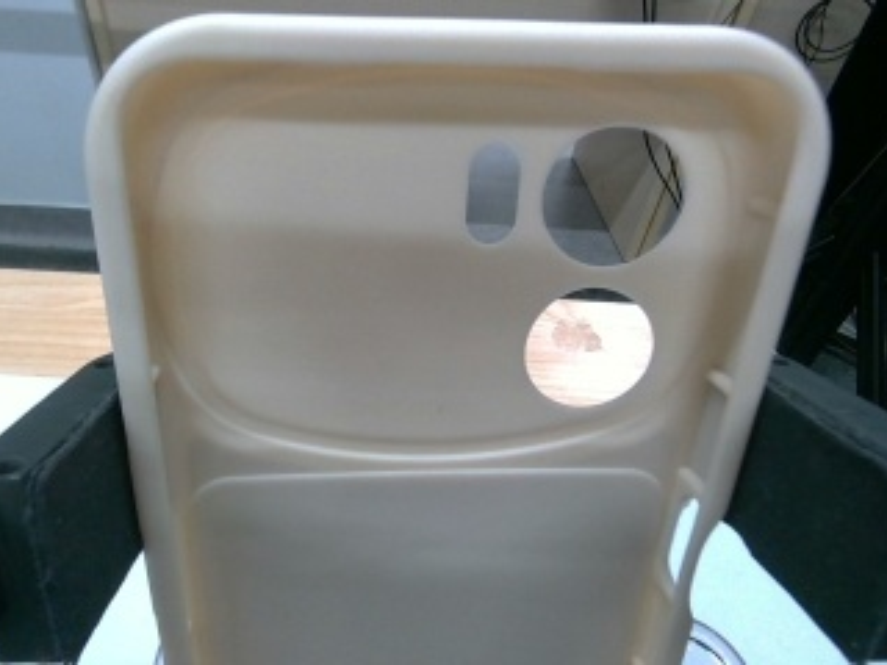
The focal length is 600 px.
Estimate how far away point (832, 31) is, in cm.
108.0
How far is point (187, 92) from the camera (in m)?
0.071
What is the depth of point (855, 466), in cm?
7.0
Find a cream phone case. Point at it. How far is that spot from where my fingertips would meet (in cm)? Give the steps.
Where the fingertips would meet: at (426, 366), depth ≈ 11.2 cm
Cream phone case: at (403, 344), depth ≈ 8.6 cm
Ahead = object depth − fingertip depth = 8.6 − 11.2 = -2.6 cm
Right of the fingertips ≈ -0.5 cm
Down from the fingertips ≈ -0.5 cm
Distance = √(ahead² + right² + down²) = √((-2.6)² + (-0.5)² + (-0.5)²) = 2.7 cm
